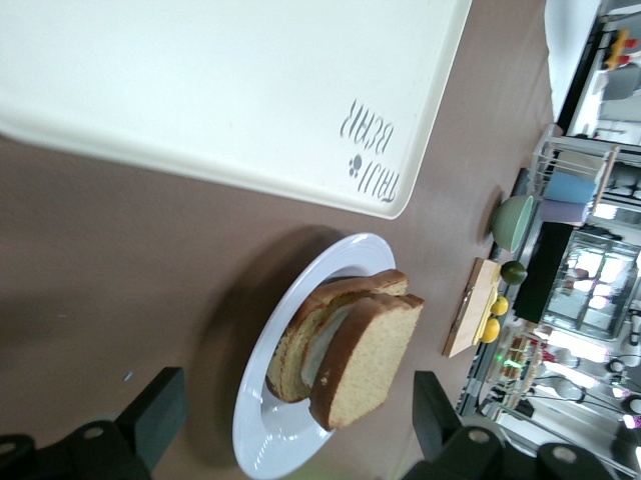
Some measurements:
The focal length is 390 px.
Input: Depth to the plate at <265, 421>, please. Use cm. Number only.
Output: 29.8
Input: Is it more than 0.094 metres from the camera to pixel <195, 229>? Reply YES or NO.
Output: YES.
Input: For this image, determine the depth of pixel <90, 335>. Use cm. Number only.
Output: 18.7
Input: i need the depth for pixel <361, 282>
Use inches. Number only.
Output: 13.2
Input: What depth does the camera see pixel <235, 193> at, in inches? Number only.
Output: 9.2
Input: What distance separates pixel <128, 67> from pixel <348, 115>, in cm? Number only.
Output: 17.1
